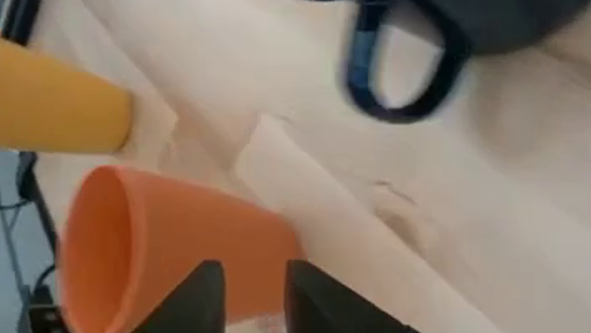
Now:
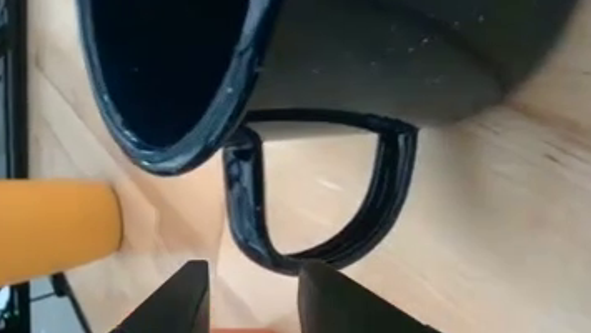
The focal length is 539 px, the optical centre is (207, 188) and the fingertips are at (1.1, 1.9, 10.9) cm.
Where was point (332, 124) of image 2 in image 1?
[430, 22]
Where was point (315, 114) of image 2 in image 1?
[430, 6]
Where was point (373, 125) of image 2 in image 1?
[450, 37]
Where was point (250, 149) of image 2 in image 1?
[385, 6]
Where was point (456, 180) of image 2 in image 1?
[483, 101]
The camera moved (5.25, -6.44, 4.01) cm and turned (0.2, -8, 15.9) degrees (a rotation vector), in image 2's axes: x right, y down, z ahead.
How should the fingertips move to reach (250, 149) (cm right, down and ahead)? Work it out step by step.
In image 1: (385, 6)
Lens distortion: small
With the camera's turn undone = (385, 6) rotated by (-0.2, 8, -15.9) degrees = (411, -56)
Shift in y = -56 - 149 = -205 px
Pixels from centre = -56 - 188 = -244 px
Depth = (focal length * move down - pixels from centre * move ahead) / shift = (539 * (-6.44) - (-244) * 4.01) / (-205) = (-3471.16 - (-978.44)) / (-205) = -2492.72 / (-205) = 12.2 cm
Right of the camera = (x - centre x) * depth / focal length = (250 - 207) * 12.2 / 539 = 1.0 cm
Down from the camera = (y - centre y) * depth / focal length = (149 - 188) * 12.2 / 539 = -0.9 cm
Offset = (right, down, depth) - fingertips = (1.0, -0.9, 12.2) - (1.1, 1.9, 10.9) = (-0.1, -2.8, 1.3) cm
Between the fingers? no
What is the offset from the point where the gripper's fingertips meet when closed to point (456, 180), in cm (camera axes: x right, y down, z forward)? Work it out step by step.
In image 1: (483, 101)
Lens distortion: small
With the camera's turn undone = (483, 101) rotated by (-0.2, 8, -15.9) degrees = (546, 7)
Shift in y = 7 - 180 = -173 px
Pixels from centre = 7 - 188 = -181 px
Depth = (focal length * move down - pixels from centre * move ahead) / shift = (539 * (-6.44) - (-181) * 4.01) / (-173) = (-3471.16 - (-725.81)) / (-173) = -2745.35 / (-173) = 15.9 cm
Right of the camera = (x - centre x) * depth / focal length = (456 - 207) * 15.9 / 539 = 7.3 cm
Down from the camera = (y - centre y) * depth / focal length = (180 - 188) * 15.9 / 539 = -0.2 cm
Offset = (right, down, depth) - fingertips = (7.3, -0.2, 15.9) - (1.1, 1.9, 10.9) = (6.2, -2.1, 5.0) cm
Between the fingers? no
